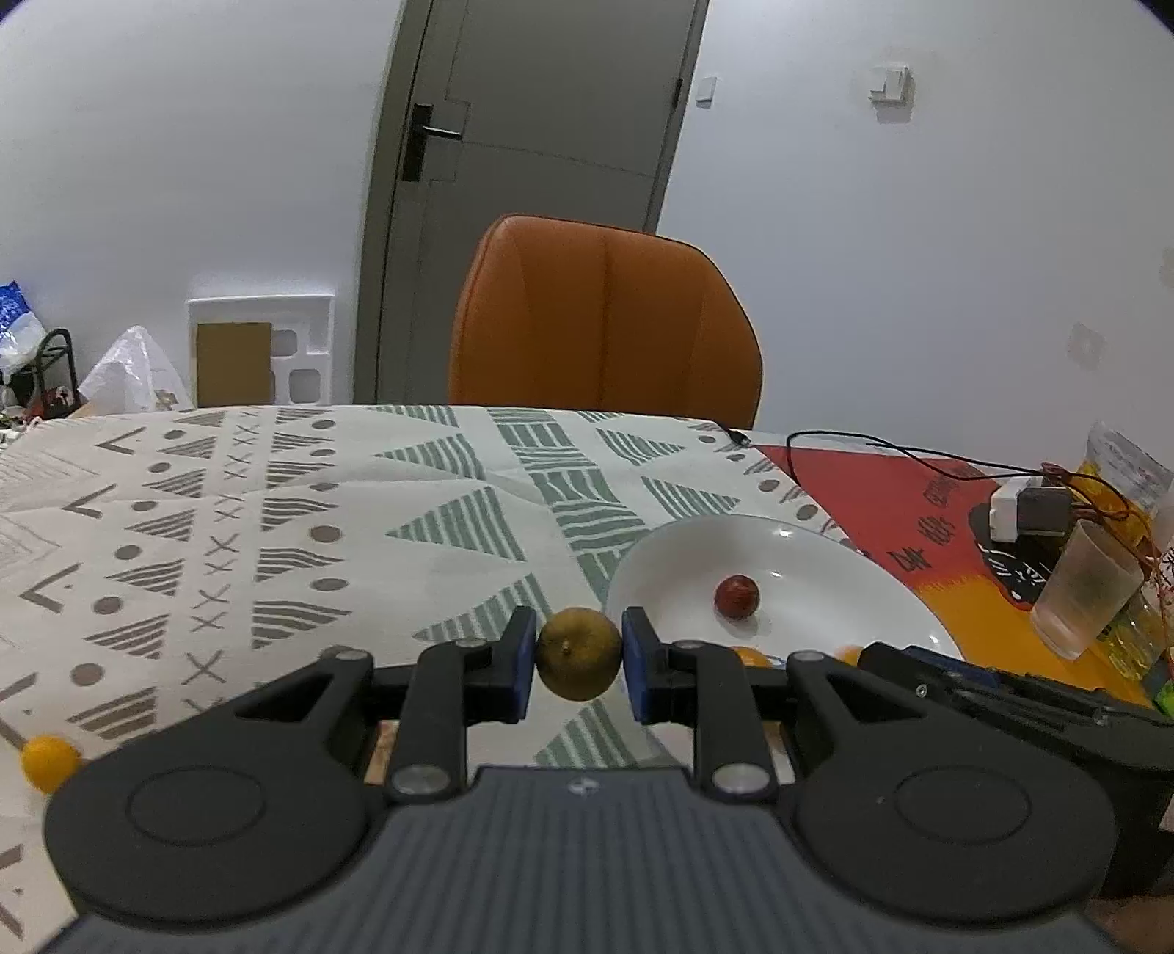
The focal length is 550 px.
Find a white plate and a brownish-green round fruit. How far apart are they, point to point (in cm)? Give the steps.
White plate: at (825, 597), depth ≈ 30.1 cm
Brownish-green round fruit: at (577, 654), depth ≈ 12.7 cm
Gap across the image ≈ 15.0 cm
Depth gap = 30.1 − 12.7 = 17.4 cm
Total distance = √(gap across the image² + depth gap²) = √(15.0² + 17.4²) = 23.0 cm
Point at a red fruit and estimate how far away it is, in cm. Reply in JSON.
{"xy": [735, 597], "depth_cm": 28.3}
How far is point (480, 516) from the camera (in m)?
0.327
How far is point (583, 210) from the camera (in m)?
1.509
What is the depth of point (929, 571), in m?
0.396
